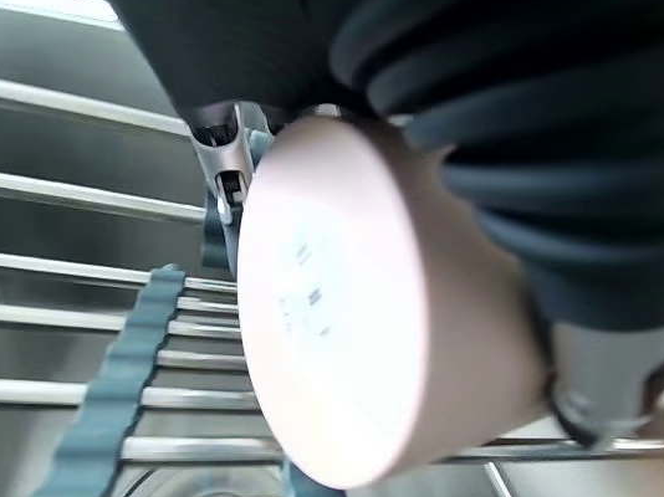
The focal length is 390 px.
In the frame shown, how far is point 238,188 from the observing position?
0.516 ft

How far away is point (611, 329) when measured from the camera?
0.057 m

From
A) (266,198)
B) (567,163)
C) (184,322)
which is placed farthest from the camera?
(184,322)

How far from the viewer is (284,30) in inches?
2.64

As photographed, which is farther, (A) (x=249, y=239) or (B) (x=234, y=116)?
(B) (x=234, y=116)

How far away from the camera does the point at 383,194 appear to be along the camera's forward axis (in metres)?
0.064

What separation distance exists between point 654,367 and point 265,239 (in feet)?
0.263

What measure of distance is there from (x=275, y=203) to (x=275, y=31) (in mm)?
33

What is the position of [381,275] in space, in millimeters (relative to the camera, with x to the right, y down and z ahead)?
(8, 5, 65)

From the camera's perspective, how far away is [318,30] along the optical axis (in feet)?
0.216

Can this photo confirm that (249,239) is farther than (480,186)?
Yes

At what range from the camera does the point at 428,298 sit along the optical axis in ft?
0.194

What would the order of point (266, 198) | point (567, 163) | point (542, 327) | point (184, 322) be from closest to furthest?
point (567, 163) → point (542, 327) → point (266, 198) → point (184, 322)

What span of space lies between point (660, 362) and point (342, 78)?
7.2 centimetres

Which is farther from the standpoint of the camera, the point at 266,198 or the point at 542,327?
the point at 266,198

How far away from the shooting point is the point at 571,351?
6.4 cm

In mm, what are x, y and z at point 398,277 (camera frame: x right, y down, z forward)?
(11, 5, 62)

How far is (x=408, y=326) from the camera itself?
60 millimetres

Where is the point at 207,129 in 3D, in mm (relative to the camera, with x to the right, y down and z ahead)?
(-41, -39, 137)

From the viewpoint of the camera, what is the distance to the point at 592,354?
2.44 inches

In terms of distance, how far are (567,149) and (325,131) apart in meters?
0.042
